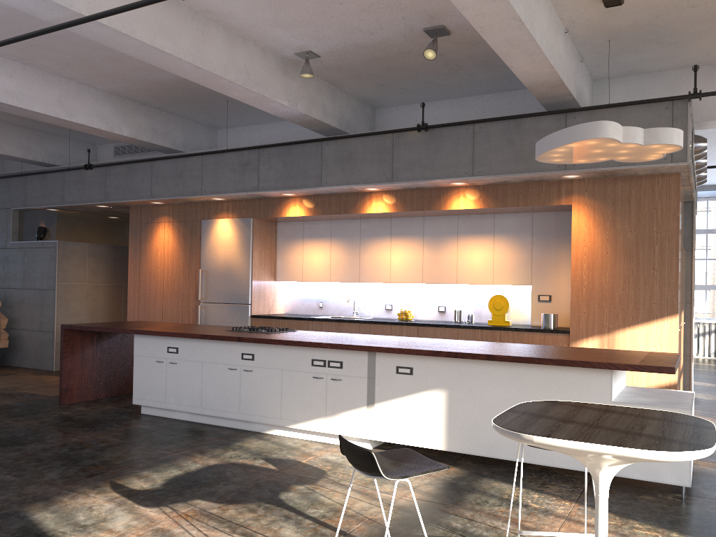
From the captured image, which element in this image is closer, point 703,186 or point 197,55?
point 197,55

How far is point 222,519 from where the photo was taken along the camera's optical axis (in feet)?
12.8

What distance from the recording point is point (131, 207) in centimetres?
1007

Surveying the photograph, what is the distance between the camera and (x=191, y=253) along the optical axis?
9443 mm

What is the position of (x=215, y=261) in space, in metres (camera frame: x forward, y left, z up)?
(9.14, 2.50, 0.30)

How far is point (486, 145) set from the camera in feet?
22.3

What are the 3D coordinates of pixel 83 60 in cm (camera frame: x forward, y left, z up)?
(697, 339, 249)

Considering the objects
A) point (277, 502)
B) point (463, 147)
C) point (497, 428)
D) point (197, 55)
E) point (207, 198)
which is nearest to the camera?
point (497, 428)

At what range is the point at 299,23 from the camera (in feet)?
19.3

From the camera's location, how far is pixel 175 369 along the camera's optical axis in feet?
21.9

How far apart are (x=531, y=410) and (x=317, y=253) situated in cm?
657

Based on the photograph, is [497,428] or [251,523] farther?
[251,523]

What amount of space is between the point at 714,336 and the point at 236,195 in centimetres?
1146

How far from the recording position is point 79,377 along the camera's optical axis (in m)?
7.57

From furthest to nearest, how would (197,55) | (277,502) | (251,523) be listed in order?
(197,55) → (277,502) → (251,523)

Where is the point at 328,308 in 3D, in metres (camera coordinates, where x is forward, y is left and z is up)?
(9.21, 0.82, -0.39)

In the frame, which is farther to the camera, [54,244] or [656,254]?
[54,244]

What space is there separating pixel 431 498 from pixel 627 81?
533 cm

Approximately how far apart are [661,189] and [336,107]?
3912mm

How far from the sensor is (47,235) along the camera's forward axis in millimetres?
10452

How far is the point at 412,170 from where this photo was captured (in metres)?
7.21

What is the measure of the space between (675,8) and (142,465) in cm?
595

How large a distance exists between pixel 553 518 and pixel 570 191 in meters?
3.92
